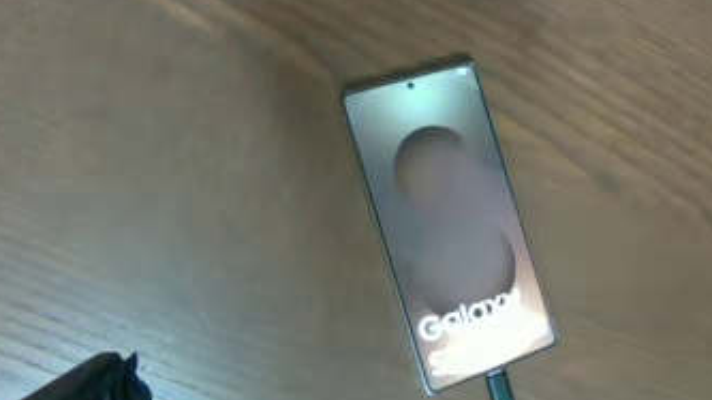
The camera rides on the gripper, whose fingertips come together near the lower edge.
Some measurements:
The sideways correction needed to align the end effector with the phone is 0.4 cm left.
The approach depth from the fingertips to the phone is about 24.4 cm.
